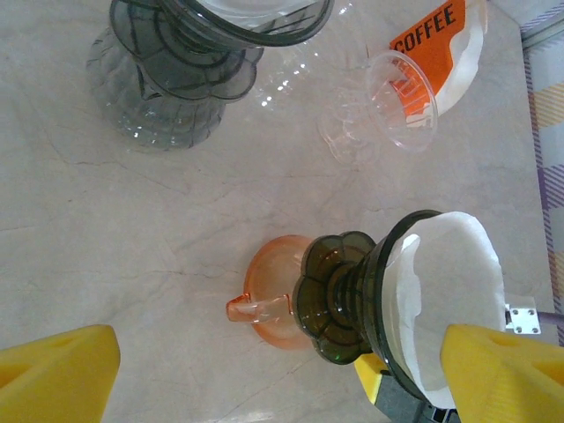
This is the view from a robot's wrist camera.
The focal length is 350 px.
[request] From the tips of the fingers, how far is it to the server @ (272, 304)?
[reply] 6.2 inches
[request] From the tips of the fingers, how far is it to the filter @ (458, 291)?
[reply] 5.3 inches
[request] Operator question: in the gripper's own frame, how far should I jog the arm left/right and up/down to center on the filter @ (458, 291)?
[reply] 3.8 inches to the right and 1.8 inches down
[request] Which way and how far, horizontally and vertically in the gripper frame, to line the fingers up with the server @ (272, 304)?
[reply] 0.1 inches to the left and 3.8 inches down
